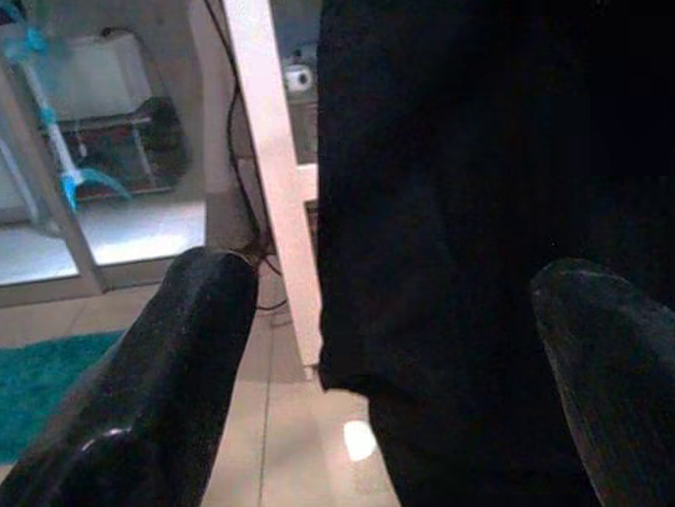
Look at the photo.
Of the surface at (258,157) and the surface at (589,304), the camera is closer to the surface at (589,304).
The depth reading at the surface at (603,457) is 7.6 centimeters.
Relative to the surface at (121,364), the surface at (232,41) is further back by 61.9 centimeters.
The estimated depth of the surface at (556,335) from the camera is 9.1 centimeters.
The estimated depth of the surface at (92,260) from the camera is 126.4 centimeters.
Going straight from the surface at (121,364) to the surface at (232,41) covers 69.8 centimeters.
